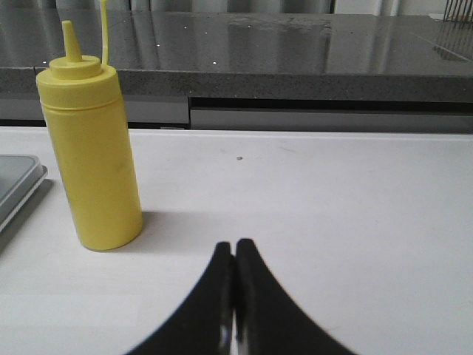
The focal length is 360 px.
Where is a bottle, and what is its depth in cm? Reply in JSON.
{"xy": [83, 105], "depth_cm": 27.6}
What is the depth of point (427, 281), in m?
0.319
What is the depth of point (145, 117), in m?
0.587
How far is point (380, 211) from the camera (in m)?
0.404
